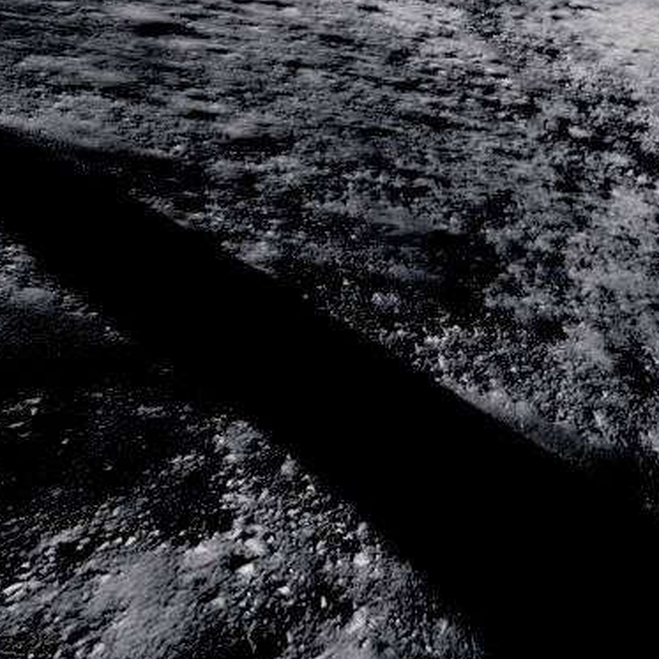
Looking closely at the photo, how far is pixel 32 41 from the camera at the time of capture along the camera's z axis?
8.78 metres

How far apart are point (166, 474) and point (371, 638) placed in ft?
3.90

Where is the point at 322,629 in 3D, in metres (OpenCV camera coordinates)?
(-0.04, 1.27, 2.30)

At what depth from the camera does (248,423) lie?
3342mm

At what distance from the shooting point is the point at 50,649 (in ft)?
5.54

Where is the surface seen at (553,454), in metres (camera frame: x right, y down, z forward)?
(1.74, 1.02, 4.68)

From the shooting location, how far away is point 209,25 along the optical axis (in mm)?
13292

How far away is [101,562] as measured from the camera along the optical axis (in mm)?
2052

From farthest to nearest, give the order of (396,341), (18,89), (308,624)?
1. (18,89)
2. (396,341)
3. (308,624)

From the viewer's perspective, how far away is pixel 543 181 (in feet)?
41.3

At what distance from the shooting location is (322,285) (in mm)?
5684

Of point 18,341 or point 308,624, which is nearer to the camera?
point 308,624

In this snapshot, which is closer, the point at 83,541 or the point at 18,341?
the point at 83,541

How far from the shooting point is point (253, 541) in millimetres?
2534

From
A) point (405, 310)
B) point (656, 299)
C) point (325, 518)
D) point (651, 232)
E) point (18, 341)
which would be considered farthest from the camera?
point (651, 232)

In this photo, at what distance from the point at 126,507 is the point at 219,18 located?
14348 mm

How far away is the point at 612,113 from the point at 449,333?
1812cm

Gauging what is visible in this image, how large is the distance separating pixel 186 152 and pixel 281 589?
6345 millimetres

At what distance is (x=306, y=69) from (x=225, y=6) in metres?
3.73

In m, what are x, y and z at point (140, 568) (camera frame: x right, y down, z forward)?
(-0.76, 0.96, 2.12)

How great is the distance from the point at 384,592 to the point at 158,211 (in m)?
4.29

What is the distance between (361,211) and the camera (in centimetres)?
796

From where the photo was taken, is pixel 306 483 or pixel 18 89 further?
pixel 18 89
